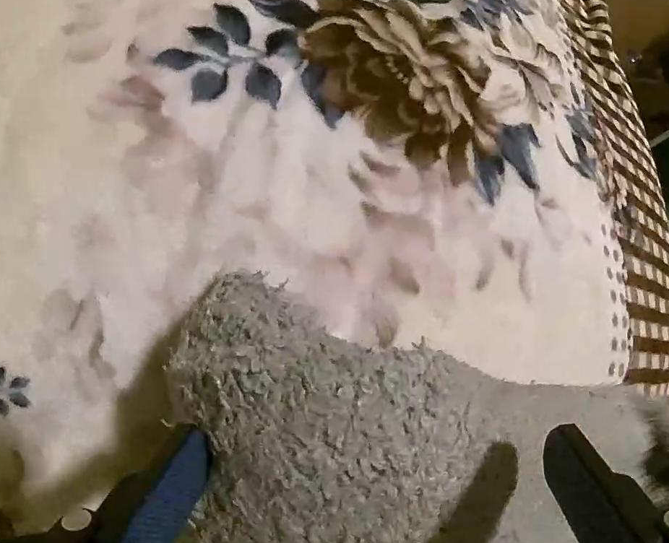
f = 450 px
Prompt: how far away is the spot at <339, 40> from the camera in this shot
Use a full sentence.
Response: Relative to the camera, the spot at <339, 40> sits at a depth of 24 cm.

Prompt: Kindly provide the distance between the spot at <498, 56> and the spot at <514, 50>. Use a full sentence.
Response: A straight line from the spot at <498, 56> to the spot at <514, 50> would be 4 cm long.

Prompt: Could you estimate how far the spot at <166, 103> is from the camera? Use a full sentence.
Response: Measured from the camera, the spot at <166, 103> is 19 cm away.

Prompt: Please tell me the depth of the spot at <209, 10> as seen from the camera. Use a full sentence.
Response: The camera is separated from the spot at <209, 10> by 21 cm.

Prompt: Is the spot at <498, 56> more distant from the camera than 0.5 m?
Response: No.

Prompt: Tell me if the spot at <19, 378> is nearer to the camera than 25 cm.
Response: Yes.

